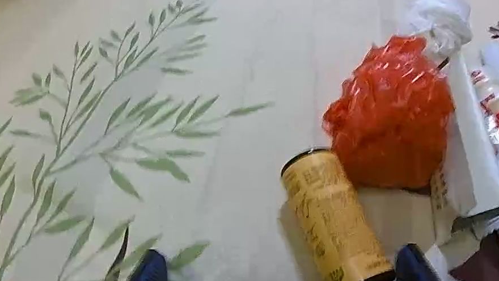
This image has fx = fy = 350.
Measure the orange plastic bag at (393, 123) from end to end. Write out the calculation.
True span: about 5.7 cm
Opposite edges: (361, 62), (426, 186)
Span in the image = sqrt((426 - 361)^2 + (186 - 62)^2) = 140 px
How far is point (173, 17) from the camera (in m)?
0.230
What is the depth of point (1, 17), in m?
0.271
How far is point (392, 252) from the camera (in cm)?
12.7
